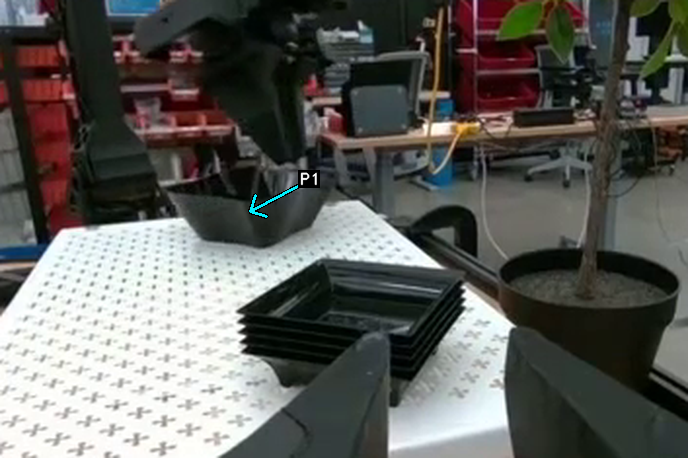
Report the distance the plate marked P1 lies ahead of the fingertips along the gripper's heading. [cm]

about 25.7 centimeters

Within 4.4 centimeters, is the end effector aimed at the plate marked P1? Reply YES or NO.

NO

